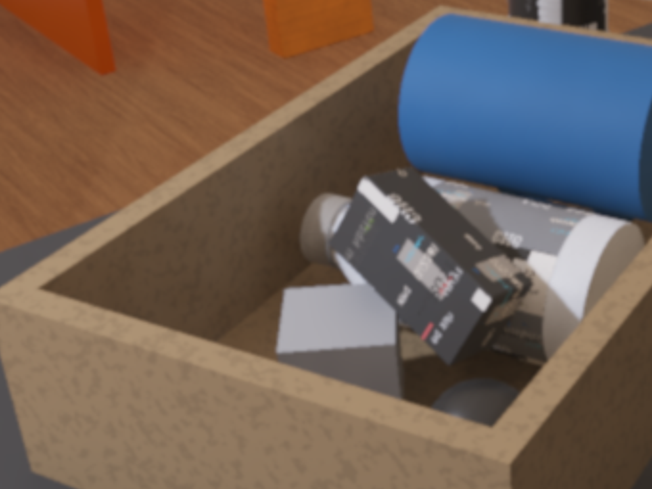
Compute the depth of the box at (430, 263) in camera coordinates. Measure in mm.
472 millimetres.
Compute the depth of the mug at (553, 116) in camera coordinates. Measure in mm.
522 millimetres.
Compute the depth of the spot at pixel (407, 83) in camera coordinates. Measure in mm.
558 millimetres.
